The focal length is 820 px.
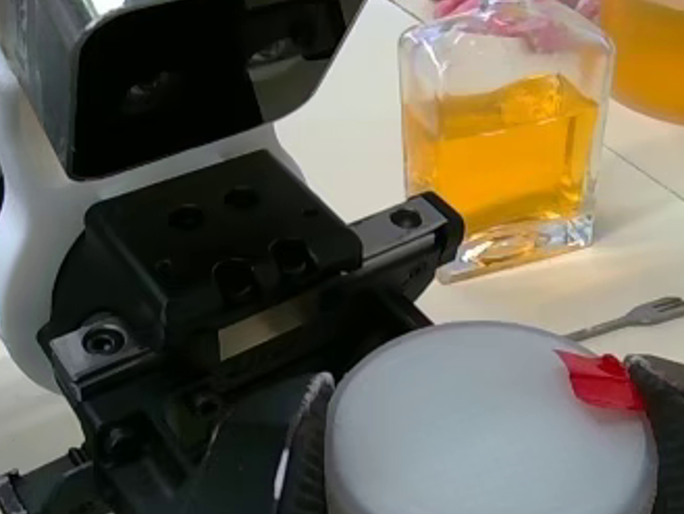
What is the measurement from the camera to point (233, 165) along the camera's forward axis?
0.14 m

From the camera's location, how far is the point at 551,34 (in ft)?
1.24

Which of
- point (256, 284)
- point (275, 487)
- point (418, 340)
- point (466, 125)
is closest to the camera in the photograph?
point (275, 487)

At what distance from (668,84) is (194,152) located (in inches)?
18.37

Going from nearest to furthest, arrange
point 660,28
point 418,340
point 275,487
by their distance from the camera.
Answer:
point 275,487 < point 418,340 < point 660,28

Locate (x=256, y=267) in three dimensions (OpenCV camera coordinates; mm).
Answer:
(-13, 2, 128)

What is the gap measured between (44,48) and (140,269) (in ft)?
0.12

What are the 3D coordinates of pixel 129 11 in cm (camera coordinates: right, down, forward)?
(-2.3, -2.6, 9.1)

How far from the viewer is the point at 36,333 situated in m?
0.15

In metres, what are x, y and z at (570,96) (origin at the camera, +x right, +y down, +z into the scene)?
(0.108, -0.076, 0.388)

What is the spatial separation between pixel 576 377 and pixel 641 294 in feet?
1.09

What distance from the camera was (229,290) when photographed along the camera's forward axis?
0.418 feet

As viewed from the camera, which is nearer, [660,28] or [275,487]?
[275,487]

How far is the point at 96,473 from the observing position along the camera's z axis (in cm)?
13.7

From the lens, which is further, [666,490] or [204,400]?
[204,400]

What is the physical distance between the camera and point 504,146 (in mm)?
395

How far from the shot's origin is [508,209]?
41.3 centimetres

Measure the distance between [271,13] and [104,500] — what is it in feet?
0.28

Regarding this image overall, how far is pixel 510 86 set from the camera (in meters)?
0.38

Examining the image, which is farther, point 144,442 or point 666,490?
point 144,442

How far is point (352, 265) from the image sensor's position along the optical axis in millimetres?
137

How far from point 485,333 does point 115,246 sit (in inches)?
2.36

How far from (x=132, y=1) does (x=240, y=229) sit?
0.05 meters
